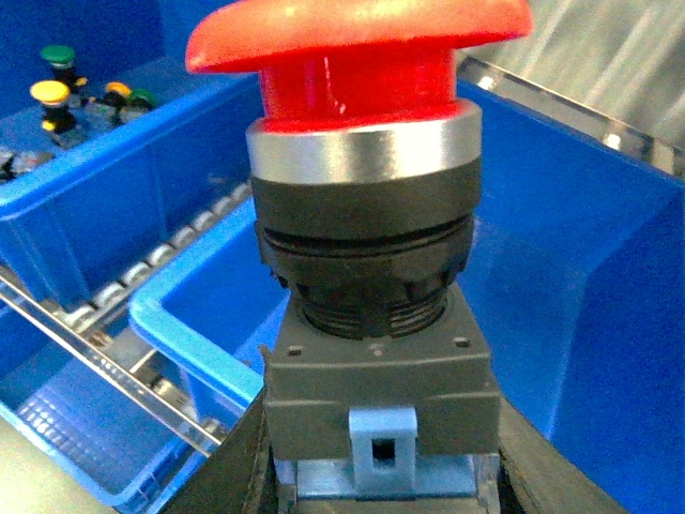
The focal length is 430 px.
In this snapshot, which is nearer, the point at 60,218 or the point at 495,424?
the point at 495,424

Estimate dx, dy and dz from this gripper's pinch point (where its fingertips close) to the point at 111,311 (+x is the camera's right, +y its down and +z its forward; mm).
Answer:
(-221, 22, 289)

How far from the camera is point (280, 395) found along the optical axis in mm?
66

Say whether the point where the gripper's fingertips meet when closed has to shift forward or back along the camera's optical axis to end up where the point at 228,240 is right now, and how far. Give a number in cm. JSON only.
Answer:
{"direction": "forward", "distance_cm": 20.8}

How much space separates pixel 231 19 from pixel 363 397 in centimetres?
5.6

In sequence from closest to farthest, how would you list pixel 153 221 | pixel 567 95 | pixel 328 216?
pixel 328 216, pixel 153 221, pixel 567 95

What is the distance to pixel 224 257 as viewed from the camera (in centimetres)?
31.2

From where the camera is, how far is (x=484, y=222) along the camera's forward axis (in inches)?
23.70

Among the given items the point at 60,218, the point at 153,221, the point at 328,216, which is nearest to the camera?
the point at 328,216

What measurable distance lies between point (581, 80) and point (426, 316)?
141.9 cm

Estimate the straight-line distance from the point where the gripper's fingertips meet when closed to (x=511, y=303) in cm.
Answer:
46.0

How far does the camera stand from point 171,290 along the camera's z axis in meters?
0.273

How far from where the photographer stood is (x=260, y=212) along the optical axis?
0.231ft

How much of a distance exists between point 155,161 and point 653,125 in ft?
4.382

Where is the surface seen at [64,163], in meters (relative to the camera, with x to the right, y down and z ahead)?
(-0.207, -0.074, 0.314)

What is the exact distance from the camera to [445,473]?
2.78 inches

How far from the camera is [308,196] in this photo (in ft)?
0.202

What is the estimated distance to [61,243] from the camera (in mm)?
348

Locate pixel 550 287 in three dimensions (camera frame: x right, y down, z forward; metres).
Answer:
(0.267, 0.032, 0.546)

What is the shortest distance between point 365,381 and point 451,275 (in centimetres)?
2.2

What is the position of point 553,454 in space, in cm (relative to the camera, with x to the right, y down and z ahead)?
(3.5, 3.2, 6.9)

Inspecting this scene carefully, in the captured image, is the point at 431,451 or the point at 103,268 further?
the point at 103,268

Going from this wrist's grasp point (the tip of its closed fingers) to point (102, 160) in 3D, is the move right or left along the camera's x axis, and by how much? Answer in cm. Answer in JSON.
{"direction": "left", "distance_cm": 19.5}

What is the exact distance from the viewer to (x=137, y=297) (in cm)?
26.8

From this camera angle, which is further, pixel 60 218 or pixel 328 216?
pixel 60 218

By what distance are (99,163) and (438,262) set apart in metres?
0.341
